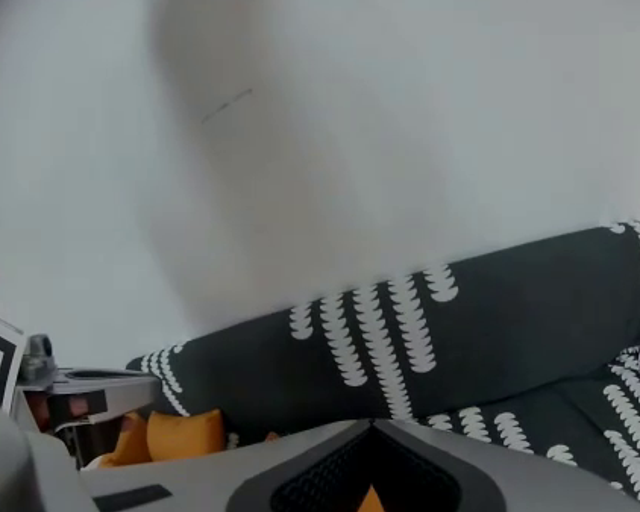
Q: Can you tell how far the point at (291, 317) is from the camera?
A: Depth: 41.9 cm.
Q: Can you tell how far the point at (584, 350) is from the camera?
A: Depth: 21.9 cm.
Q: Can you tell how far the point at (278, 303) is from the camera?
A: Depth: 45.2 cm.
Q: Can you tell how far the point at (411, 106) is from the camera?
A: Depth: 27.4 cm.
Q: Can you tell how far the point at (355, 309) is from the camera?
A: Depth: 36.8 cm.
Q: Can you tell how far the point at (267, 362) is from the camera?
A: Depth: 42.9 cm.
